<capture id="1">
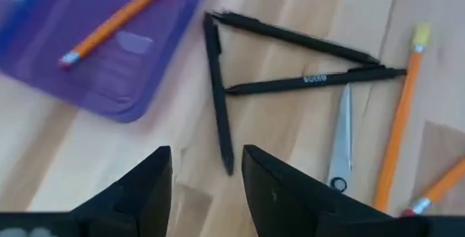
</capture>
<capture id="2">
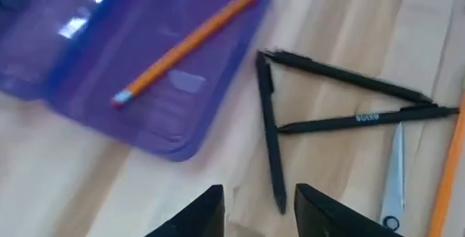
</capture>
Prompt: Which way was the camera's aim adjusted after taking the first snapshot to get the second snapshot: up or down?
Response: Up

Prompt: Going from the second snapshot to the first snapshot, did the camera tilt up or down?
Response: Down

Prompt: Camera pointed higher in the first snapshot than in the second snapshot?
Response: No

